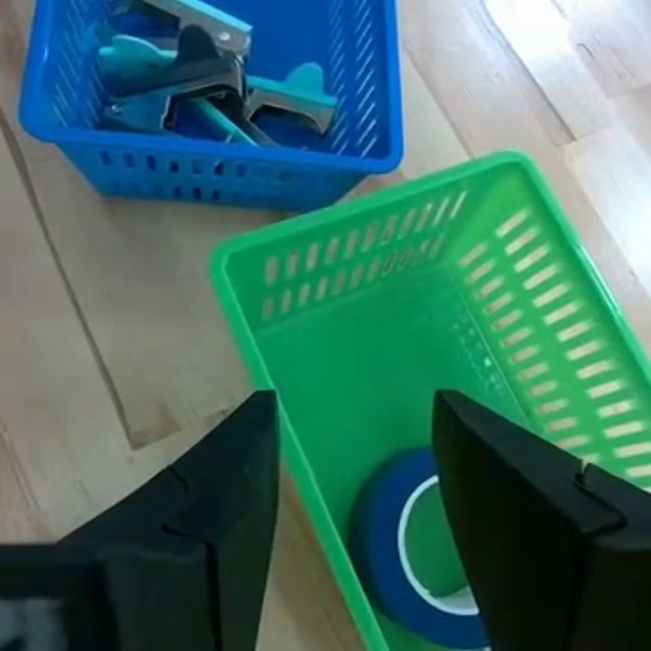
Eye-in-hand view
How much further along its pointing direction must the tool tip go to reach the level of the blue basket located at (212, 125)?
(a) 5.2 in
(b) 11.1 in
a
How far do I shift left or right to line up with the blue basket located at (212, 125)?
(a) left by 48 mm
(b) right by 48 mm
a
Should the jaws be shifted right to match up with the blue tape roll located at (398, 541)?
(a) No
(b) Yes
b
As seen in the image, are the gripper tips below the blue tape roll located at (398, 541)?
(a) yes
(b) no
b
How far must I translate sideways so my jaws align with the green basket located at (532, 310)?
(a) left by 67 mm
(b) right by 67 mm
b
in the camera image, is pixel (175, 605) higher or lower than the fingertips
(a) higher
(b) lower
b
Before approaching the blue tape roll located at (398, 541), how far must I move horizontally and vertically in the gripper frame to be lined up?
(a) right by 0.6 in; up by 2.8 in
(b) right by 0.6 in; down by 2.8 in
b
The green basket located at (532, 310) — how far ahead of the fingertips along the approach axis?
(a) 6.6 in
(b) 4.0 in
b
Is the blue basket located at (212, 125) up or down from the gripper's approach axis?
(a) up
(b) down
a
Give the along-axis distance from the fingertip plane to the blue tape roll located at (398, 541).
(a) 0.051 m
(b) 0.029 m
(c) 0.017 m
a
